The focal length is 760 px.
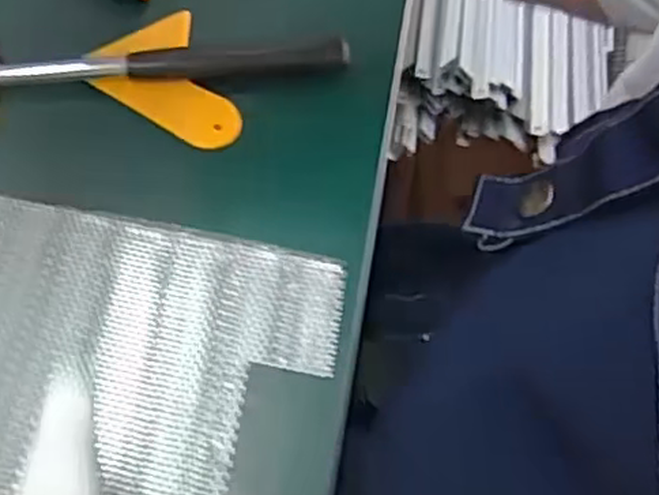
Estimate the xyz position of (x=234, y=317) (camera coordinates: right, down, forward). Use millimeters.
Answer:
(-50, 36, 398)

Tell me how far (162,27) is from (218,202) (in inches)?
4.64

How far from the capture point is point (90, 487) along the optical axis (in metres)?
0.250

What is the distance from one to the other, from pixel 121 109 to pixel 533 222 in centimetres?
26.8

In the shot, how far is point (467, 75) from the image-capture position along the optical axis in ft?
2.122

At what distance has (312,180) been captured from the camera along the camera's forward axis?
1.553 ft

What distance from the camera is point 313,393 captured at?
15.36 inches

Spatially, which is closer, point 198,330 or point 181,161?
point 198,330

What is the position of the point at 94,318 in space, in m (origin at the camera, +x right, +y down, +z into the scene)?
(-0.121, 0.037, 0.381)

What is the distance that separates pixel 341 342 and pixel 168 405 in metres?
0.094

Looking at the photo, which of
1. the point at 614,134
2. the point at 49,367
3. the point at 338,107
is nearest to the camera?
the point at 614,134

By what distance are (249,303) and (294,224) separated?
3.61 inches

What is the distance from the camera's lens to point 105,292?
38.8 centimetres

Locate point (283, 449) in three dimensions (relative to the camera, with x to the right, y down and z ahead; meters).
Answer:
(-0.024, 0.096, 0.376)

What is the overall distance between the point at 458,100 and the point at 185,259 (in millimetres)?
345

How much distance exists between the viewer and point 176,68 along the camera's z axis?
1.456 feet

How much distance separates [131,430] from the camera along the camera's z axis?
36.2cm

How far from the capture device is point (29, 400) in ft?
1.165

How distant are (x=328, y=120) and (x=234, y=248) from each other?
10.7 centimetres

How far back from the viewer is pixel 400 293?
0.529 meters

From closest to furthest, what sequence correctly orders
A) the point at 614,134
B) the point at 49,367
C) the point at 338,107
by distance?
the point at 614,134 → the point at 49,367 → the point at 338,107

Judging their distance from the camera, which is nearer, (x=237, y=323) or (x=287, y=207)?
(x=237, y=323)

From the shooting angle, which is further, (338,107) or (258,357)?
(338,107)
